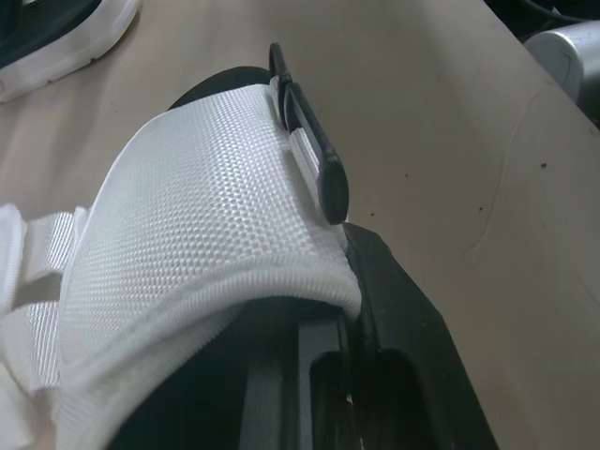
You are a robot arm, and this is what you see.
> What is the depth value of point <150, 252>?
roughly 8 cm
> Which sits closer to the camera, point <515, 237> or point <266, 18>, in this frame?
point <515, 237>
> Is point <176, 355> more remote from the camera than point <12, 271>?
no
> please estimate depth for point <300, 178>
roughly 8 cm
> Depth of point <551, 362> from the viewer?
roughly 10 cm
